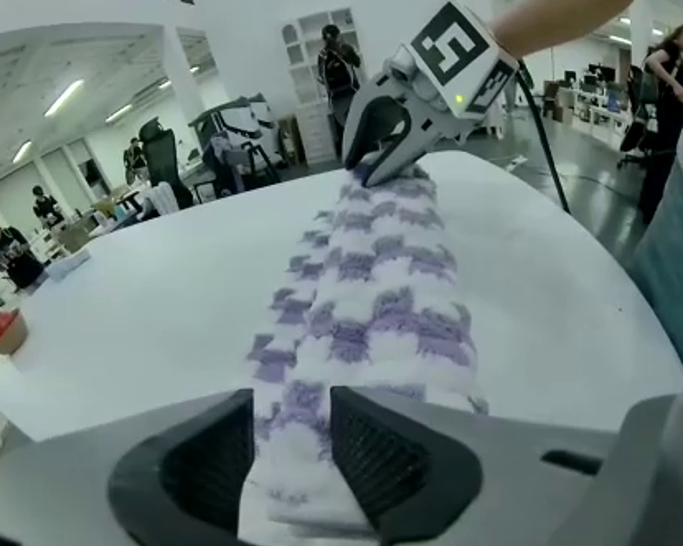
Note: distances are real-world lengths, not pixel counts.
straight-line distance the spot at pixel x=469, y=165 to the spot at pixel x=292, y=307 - 45.0 cm
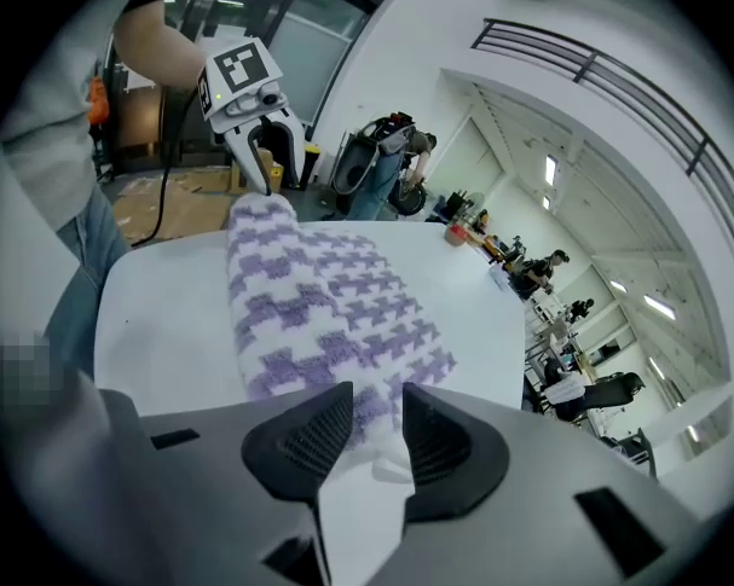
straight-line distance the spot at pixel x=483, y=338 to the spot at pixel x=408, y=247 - 31.4 cm
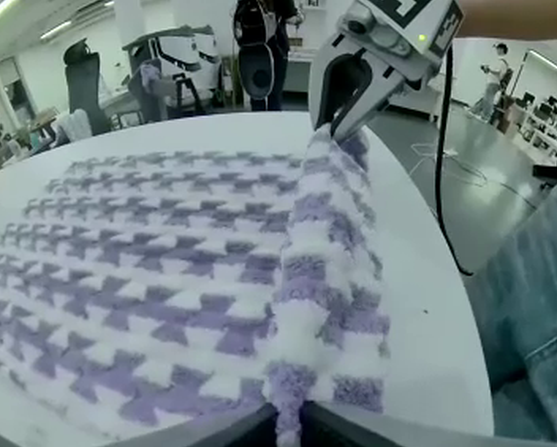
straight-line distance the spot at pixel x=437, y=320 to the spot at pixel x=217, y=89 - 424.7 cm
